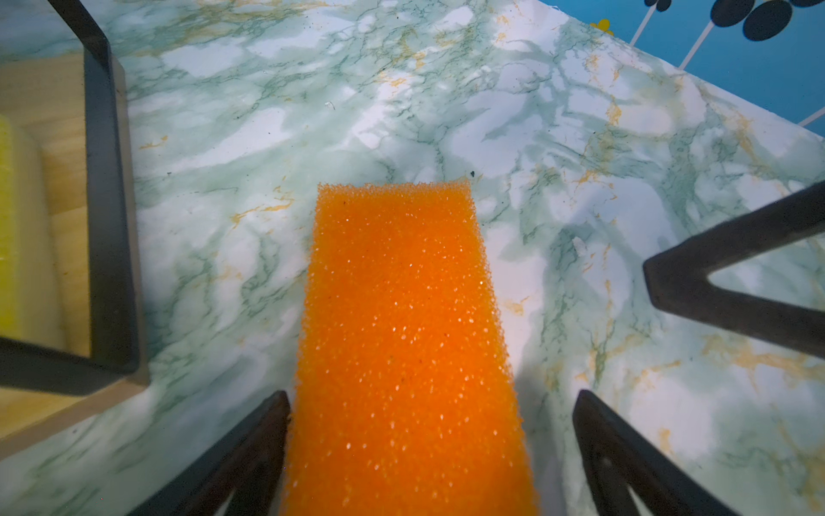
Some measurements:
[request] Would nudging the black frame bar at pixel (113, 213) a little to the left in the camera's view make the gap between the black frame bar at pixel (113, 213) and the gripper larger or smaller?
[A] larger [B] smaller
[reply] [A] larger
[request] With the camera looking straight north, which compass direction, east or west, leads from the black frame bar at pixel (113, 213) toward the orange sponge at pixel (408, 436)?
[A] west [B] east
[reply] [B] east
